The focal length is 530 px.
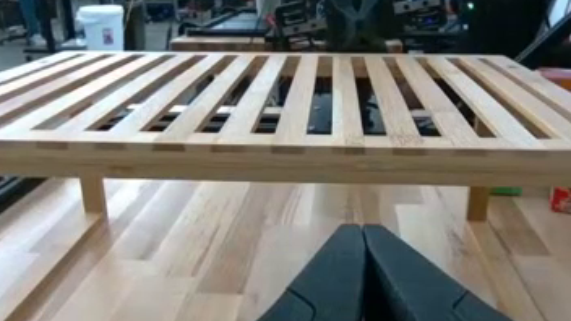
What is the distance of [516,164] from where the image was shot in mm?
214

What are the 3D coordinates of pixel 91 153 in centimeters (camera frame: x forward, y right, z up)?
(23.4, -8.4, 0.3)

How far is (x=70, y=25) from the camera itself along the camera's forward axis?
17.107 ft

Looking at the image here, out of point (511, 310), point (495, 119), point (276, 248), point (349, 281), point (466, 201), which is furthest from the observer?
point (466, 201)

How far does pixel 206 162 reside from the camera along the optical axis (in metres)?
0.23

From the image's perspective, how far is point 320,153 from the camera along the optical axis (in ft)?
0.71

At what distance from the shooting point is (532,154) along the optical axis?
212 mm

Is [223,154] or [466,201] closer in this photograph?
[223,154]

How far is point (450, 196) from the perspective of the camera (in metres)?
0.58

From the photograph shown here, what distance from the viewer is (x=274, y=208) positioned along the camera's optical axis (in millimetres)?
561

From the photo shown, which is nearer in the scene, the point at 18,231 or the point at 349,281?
the point at 349,281

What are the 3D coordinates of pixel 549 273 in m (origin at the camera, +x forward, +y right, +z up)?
(0.428, 0.223, -0.095)

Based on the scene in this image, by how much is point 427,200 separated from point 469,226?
0.07 metres

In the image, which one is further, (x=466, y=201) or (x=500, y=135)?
(x=466, y=201)

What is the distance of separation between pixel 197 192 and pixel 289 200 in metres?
0.11

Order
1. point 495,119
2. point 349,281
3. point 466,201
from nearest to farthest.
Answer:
1. point 349,281
2. point 495,119
3. point 466,201

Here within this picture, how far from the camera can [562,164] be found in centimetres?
21.2

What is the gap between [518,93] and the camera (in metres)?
0.31

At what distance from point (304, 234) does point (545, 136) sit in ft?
0.96

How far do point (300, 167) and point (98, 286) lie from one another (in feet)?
0.92

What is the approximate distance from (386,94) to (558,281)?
0.790 ft

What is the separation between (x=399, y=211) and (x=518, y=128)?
0.31 meters

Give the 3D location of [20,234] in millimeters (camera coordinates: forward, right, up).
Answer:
(517, -253, -71)
